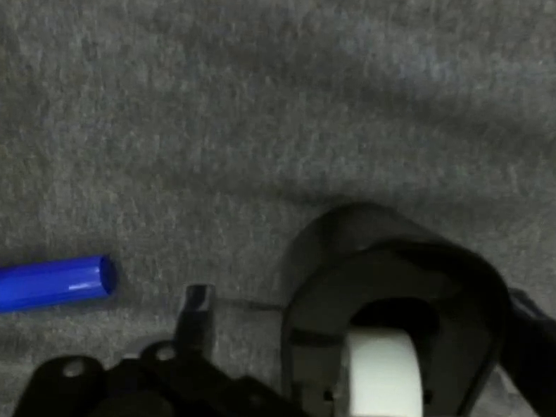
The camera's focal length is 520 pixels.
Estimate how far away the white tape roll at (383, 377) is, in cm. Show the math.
Physical size ~ 2.1 cm
Opposite edges: (347, 374), (420, 374)
Size in the image = 420 - 347 = 73 px
Distance = focal length * physical size / size in the image = 520 * 2.1 / 73 = 15.0 cm
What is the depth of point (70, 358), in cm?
10.8
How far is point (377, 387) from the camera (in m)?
0.147
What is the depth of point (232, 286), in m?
0.214
